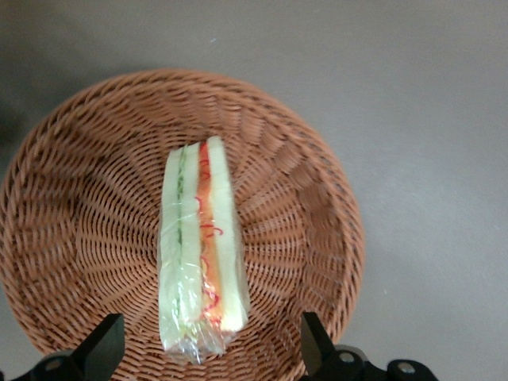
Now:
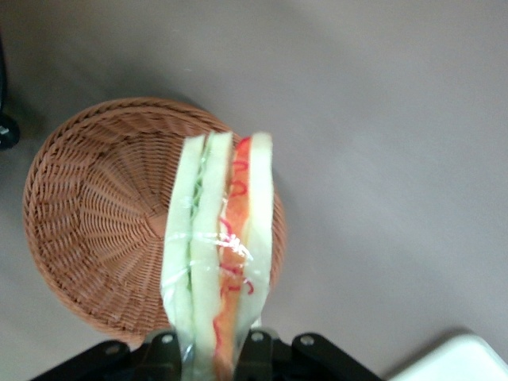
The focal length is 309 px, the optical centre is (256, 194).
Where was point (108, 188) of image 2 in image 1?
[112, 204]
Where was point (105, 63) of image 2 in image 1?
[105, 39]
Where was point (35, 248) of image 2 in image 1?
[11, 294]
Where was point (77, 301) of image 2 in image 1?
hidden
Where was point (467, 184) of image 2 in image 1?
out of view
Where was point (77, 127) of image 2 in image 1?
[69, 116]
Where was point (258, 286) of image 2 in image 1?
moved
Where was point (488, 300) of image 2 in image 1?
out of view
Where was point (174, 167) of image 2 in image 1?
hidden
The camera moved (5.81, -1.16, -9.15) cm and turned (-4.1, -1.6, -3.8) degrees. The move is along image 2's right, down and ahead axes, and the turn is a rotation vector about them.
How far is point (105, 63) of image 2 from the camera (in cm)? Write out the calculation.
Same point in image 1: (105, 39)
Lens distortion: small
Without the rotation = (105, 39) rotated by (4.1, 1.6, 3.8) degrees = (121, 3)
Disparity in y = 3 - 63 = -60 px
Pixels from centre = 3 - 194 = -191 px
Depth = (focal length * move down - pixels from centre * move ahead) / disparity = (309 * (-1.16) - (-191) * (-9.15)) / (-60) = (-358.44 - 1747.65) / (-60) = -2106.09 / (-60) = 35.1 cm
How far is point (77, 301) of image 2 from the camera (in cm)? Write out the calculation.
Same point in image 1: hidden, so can't triangulate
Depth by eye ~ 34.7 cm
